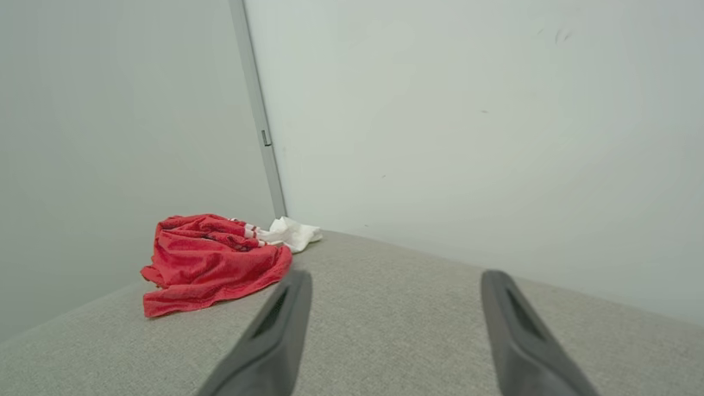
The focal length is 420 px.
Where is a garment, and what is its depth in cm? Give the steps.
Position in the image: (214, 264)
Edge pixels: (142, 270), (281, 246)
Span in the image = sqrt((281 - 142)**2 + (270 - 246)**2) = 141 px
Actual span ~ 15.7 cm
Distance from the camera = focal length * actual span / span in the image = 420 * 15.7 / 141 = 46.8 cm
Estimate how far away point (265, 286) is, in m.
0.471
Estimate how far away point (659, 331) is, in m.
0.370
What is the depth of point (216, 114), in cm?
87.2
